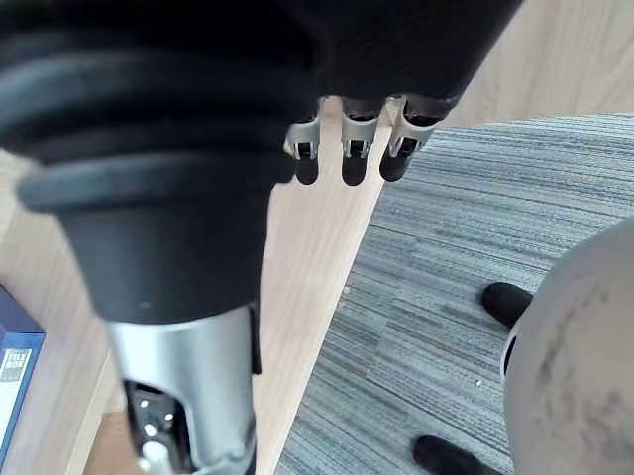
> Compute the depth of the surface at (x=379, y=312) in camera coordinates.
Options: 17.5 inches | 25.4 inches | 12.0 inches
25.4 inches
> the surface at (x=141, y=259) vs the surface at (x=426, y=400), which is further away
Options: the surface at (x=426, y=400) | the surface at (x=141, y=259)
the surface at (x=426, y=400)
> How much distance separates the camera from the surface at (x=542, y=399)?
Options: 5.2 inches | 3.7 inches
3.7 inches
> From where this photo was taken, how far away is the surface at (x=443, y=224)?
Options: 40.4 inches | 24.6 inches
24.6 inches
